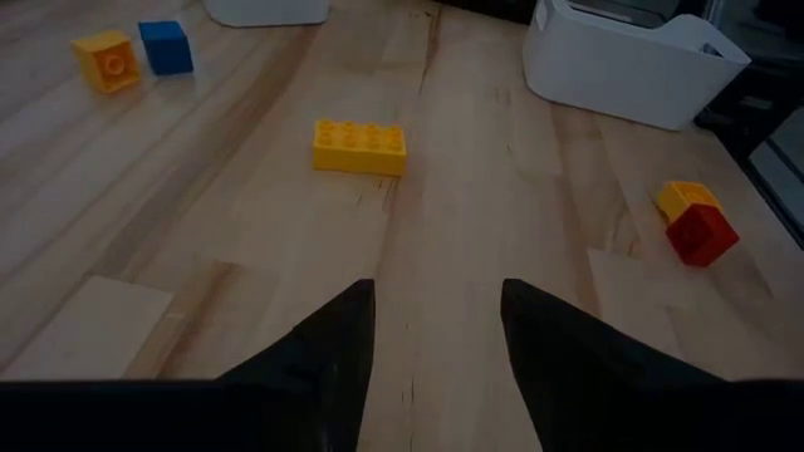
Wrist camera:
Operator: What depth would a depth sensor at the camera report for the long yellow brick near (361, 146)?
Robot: 0.280 m
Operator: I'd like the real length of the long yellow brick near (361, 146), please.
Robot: 0.064 m
